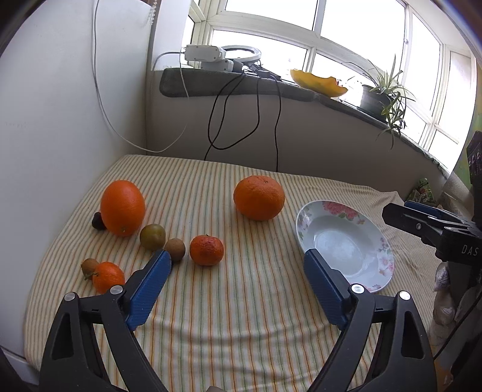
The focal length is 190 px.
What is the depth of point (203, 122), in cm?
45.4
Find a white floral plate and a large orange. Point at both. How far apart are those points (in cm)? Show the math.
White floral plate: at (350, 242), depth ~ 25.7 cm
Large orange: at (258, 196), depth ~ 24.6 cm
Offset across the image ~ 17.4 cm
Depth offset = 25.7 - 24.6 = 1.1 cm
Total distance = sqrt(offset across the image**2 + depth offset**2) = sqrt(17.4**2 + 1.1**2) = 17.4 cm
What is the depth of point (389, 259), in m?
0.200
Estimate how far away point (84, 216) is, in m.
0.215
